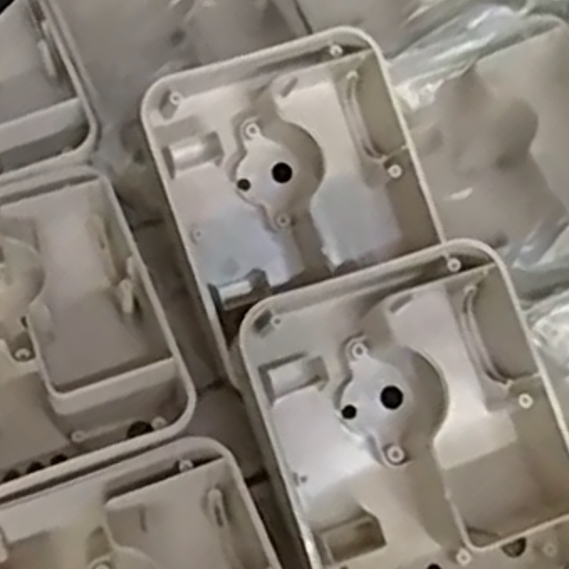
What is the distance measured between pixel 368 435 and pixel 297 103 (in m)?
0.14

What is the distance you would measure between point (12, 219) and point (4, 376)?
0.06 meters

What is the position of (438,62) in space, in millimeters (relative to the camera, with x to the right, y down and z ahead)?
(67, -96, 430)

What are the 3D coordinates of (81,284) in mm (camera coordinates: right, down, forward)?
(-86, 0, 422)

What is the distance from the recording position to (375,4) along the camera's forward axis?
466mm

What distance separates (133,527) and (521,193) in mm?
217

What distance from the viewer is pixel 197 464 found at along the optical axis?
1.147 feet

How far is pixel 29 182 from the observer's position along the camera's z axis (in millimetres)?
403

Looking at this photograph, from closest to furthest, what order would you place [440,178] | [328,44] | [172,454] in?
[172,454] → [328,44] → [440,178]

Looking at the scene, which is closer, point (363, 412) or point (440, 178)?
point (363, 412)

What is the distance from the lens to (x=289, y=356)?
14.60 inches

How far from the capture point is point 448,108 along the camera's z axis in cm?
44.1

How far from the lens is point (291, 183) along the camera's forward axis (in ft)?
1.36

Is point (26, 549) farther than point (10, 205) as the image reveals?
No

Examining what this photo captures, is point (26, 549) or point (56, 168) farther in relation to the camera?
point (56, 168)

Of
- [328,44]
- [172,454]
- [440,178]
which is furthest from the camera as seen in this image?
[440,178]

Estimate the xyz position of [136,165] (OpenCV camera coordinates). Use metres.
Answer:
(-0.061, -0.049, 0.410)

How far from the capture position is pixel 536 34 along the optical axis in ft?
1.43

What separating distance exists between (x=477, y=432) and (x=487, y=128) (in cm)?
13.7

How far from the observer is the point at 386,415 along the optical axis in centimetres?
37.1

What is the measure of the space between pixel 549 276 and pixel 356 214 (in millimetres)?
84

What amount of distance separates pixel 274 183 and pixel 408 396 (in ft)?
0.35

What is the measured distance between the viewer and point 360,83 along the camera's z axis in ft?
1.36
